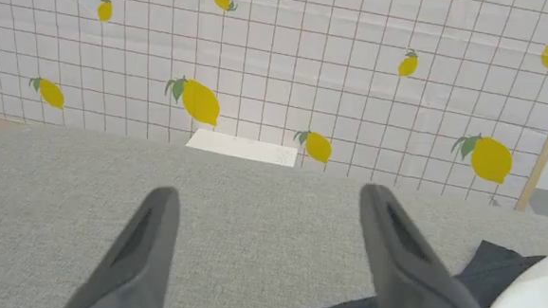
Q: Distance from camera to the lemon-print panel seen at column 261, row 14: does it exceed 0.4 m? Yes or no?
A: Yes.
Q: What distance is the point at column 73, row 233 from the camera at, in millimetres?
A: 315
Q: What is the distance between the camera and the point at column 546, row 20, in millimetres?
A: 816
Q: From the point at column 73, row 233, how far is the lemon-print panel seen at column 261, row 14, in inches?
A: 25.9
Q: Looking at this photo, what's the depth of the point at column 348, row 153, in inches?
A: 38.5
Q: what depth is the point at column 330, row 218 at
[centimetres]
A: 37.4
